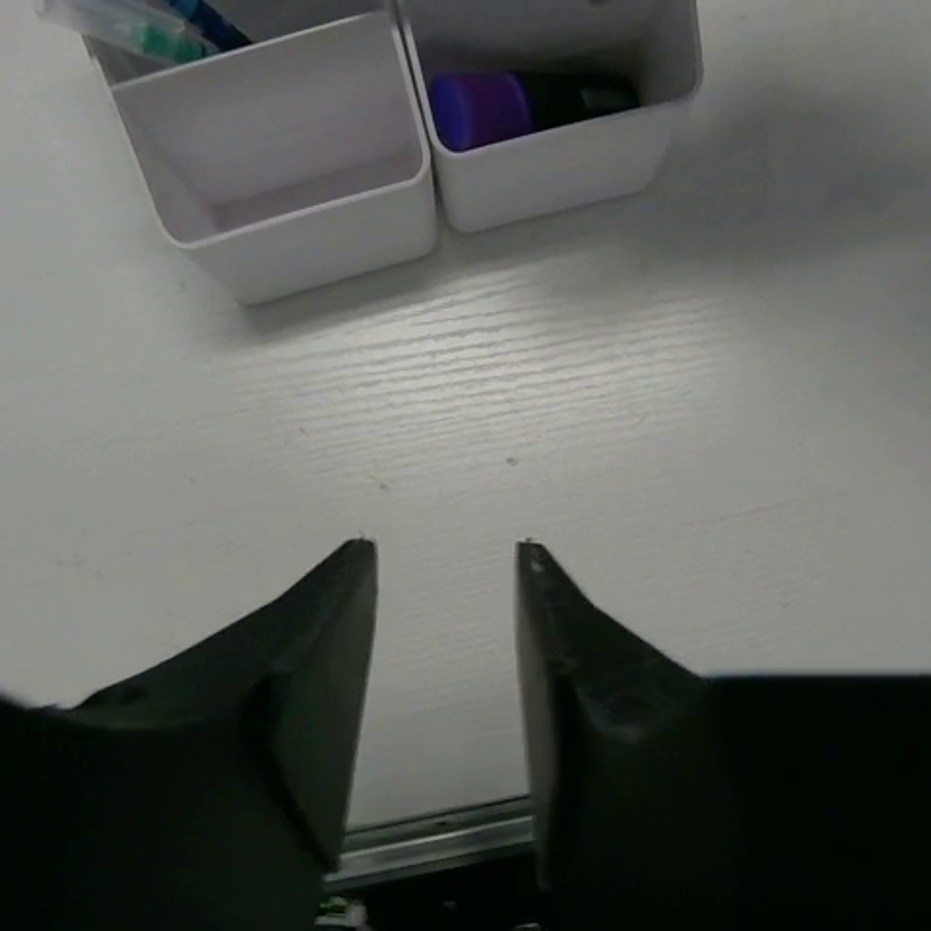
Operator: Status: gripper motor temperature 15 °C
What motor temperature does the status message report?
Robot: 15 °C
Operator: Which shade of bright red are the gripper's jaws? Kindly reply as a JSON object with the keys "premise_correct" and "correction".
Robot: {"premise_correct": false, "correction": "The gripper's jaws are not bright red; they are black or very dark grey."}
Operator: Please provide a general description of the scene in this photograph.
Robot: The view looks down on a pale surface with a faint wood-grain texture, with the dark jaws of a gripper reaching in from the bottom. Near the top are light-coloured open containers, some of which hold items. A metallic edge is visible between the jaws at the bottom of the photograph.
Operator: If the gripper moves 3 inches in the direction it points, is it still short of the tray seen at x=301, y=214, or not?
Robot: Yes.
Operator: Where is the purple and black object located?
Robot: Inside the right-hand container
